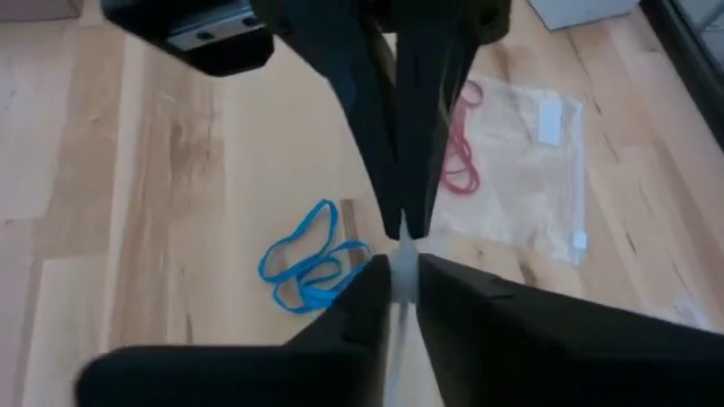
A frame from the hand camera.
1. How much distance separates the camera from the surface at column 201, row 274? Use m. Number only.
0.268
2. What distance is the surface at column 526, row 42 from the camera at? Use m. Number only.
0.371
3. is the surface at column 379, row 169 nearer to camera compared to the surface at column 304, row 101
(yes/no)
yes
